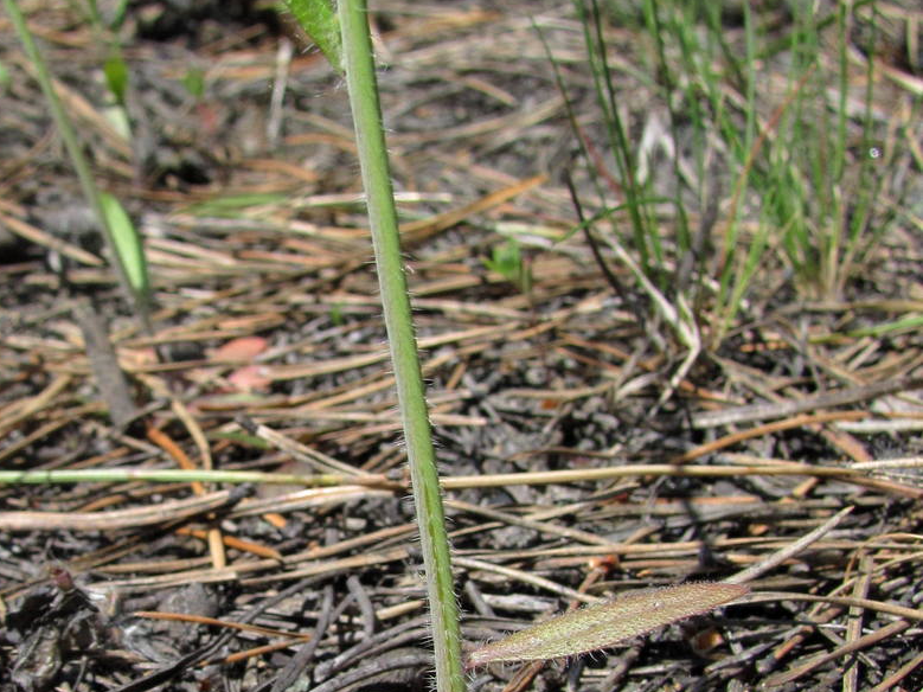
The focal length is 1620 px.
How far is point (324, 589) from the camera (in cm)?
18.0
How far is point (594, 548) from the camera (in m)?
0.18
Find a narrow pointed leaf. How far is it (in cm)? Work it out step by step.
Pixel: (608, 621)
Opposite edges: (469, 658), (748, 585)
Size in the image = √((748 - 469)² + (658 - 585)²) = 288 px
True size ≈ 2.4 cm
Depth = focal length × true size / size in the image = 1620 × 2.4 / 288 = 13.5 cm
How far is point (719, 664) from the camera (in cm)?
16.7
